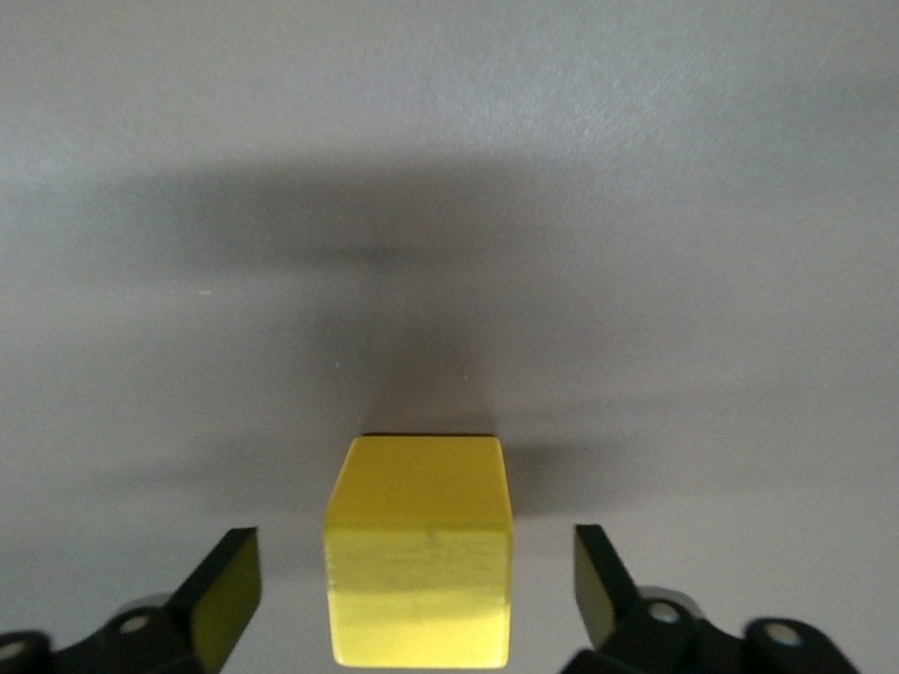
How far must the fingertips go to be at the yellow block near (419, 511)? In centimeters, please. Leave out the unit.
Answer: 2.4
